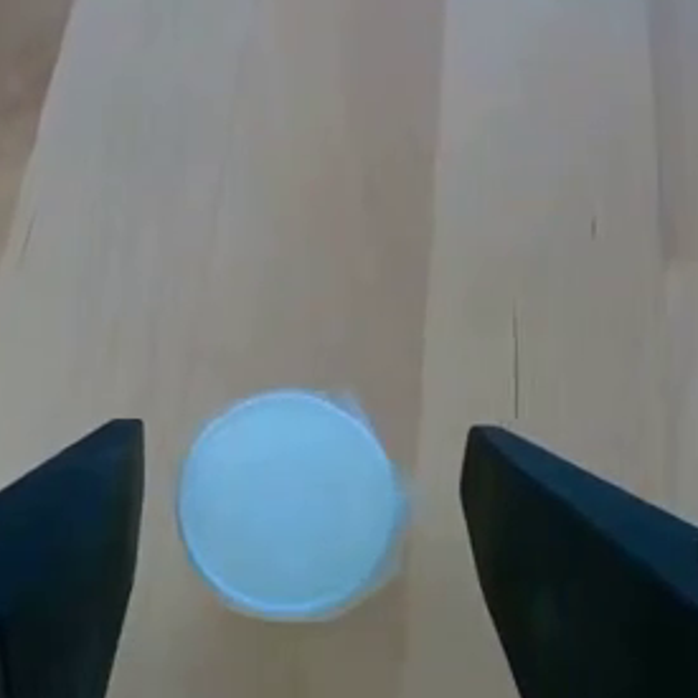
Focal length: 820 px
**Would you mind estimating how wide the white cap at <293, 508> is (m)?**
About 0.026 m

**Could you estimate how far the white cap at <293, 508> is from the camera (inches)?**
About 3.8 in

